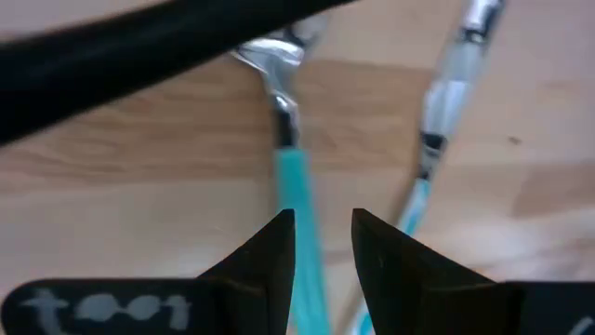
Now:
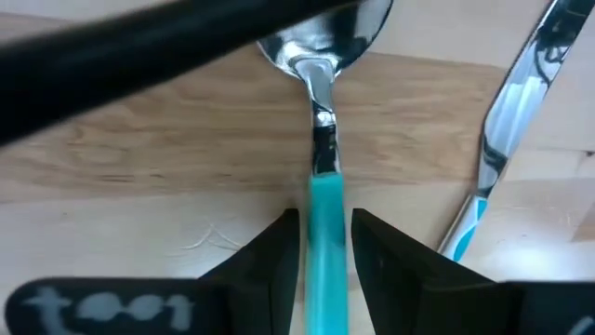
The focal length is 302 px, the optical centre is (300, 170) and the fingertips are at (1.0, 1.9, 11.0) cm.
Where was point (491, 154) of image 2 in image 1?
[428, 142]
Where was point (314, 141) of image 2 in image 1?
[278, 121]
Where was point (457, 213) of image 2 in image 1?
[406, 194]
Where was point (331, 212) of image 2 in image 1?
[296, 185]
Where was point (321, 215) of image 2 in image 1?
[287, 188]
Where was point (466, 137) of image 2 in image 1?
[404, 128]
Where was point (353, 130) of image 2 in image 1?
[309, 124]
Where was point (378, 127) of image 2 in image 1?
[330, 121]
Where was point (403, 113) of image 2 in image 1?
[349, 110]
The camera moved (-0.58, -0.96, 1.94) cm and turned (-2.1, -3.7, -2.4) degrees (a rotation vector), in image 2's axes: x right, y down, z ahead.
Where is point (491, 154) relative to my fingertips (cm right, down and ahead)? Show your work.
In image 1: (428, 142)
Lens distortion: small
With the camera's turn undone = (428, 142) rotated by (2.1, 3.7, 2.4) degrees = (454, 136)
Parallax in x = 454 - 491 = -37 px
Pixels from centre = 454 - 300 = 154 px
Depth = (focal length · move right - pixels from centre · move ahead) / parallax = (302 · (-0.58) - 154 · 1.94) / (-37) = (-175.16 - 298.76) / (-37) = -473.92 / (-37) = 12.8 cm
Right of the camera = (x - centre x) · depth / focal length = (491 - 300) · 12.8 / 302 = 8.1 cm
Down from the camera = (y - centre y) · depth / focal length = (154 - 170) · 12.8 / 302 = -0.7 cm
Offset = (right, down, depth) - fingertips = (8.1, -0.7, 12.8) - (1.0, 1.9, 11.0) = (7.1, -2.6, 1.8) cm
Between the fingers? no
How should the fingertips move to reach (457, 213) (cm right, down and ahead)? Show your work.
In image 1: (406, 194)
Lens distortion: small
With the camera's turn undone = (406, 194) rotated by (2.1, 3.7, 2.4) degrees = (427, 188)
Parallax in x = 427 - 457 = -30 px
Pixels from centre = 427 - 300 = 127 px
Depth = (focal length · move right - pixels from centre · move ahead) / parallax = (302 · (-0.58) - 127 · 1.94) / (-30) = (-175.16 - 246.38) / (-30) = -421.54 / (-30) = 14.1 cm
Right of the camera = (x - centre x) · depth / focal length = (457 - 300) · 14.1 / 302 = 7.3 cm
Down from the camera = (y - centre y) · depth / focal length = (213 - 170) · 14.1 / 302 = 2.0 cm
Offset = (right, down, depth) - fingertips = (7.3, 2.0, 14.1) - (1.0, 1.9, 11.0) = (6.3, 0.1, 3.1) cm
Between the fingers? no
